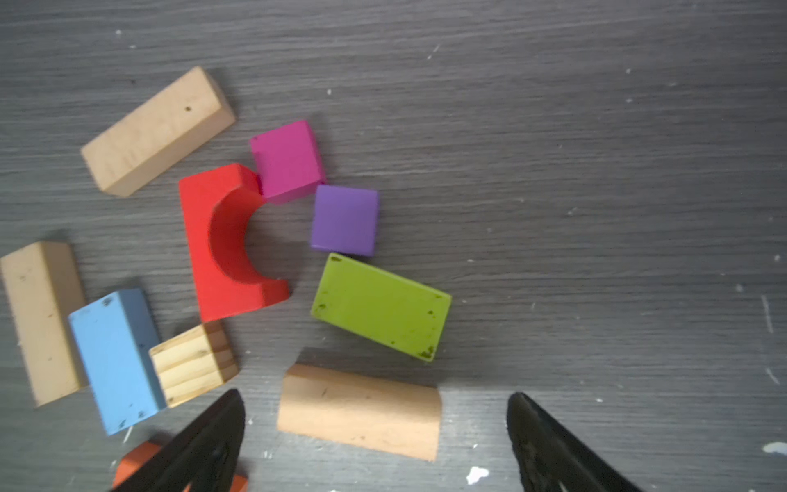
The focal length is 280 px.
Prompt: How wide should I open the fingers to get around the purple cube at pixel [344, 219]?
(1) 1.2 inches
(2) 1.9 inches
(3) 3.1 inches
(4) 5.1 inches
Response: 1

Prompt: 2 inches of clearance, enough for the blue block at pixel [115, 358]?
(1) Yes
(2) No
Response: 1

Prompt: Camera distance of the magenta cube at pixel [287, 160]?
(1) 2.8 inches
(2) 5.2 inches
Response: 2

Prompt: How long do you think the slanted tan plank at pixel [157, 129] is?
(1) 5.7 inches
(2) 3.1 inches
Response: 2

Prompt: wondering how long the short tan plank at pixel [360, 411] is
(1) 0.8 inches
(2) 1.5 inches
(3) 2.9 inches
Response: 3

Prompt: Report the longest visible dimension of the blue block at pixel [115, 358].
(1) 2.4 inches
(2) 0.5 inches
(3) 1.1 inches
Response: 1

